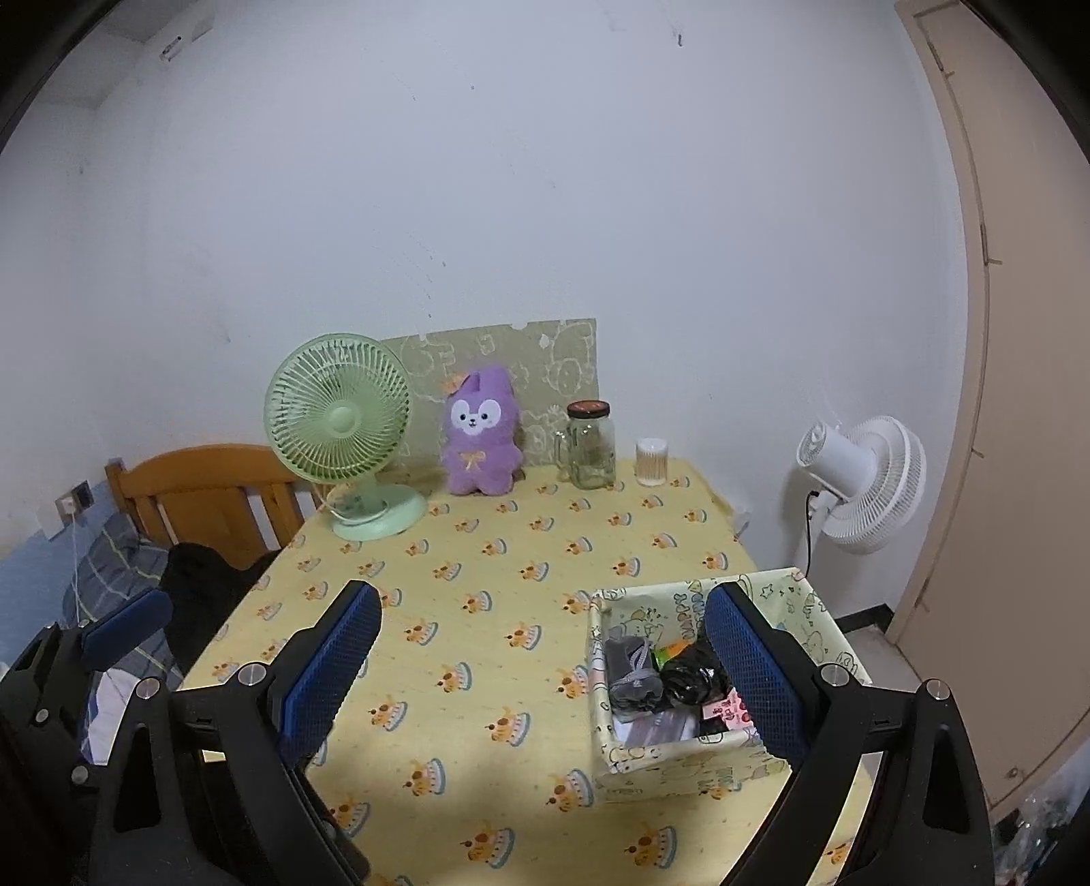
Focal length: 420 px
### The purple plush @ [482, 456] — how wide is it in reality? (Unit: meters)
0.122

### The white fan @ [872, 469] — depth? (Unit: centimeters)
61.8

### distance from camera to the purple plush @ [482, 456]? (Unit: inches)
27.8

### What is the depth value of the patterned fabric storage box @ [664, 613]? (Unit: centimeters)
33.4

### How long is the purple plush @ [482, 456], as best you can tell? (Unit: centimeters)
22.0

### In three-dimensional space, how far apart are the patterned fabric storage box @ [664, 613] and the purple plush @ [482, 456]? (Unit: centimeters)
44.9

